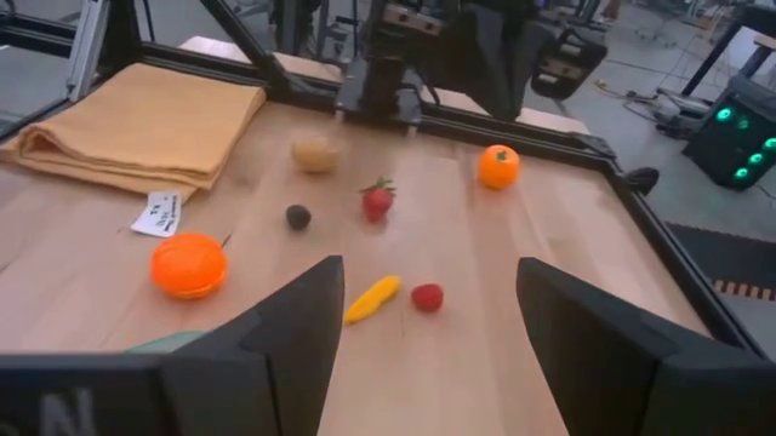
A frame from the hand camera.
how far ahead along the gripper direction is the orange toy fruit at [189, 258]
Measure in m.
Roughly 0.163 metres
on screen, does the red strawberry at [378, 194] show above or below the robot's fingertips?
Above
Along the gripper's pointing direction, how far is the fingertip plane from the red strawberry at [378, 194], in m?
Roughly 0.292 metres
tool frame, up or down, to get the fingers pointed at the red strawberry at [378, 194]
Down
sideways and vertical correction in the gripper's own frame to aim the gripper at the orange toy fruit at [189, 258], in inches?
Left 6.2 inches / down 3.0 inches
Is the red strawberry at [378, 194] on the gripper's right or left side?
Left
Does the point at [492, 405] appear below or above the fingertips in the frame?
Below
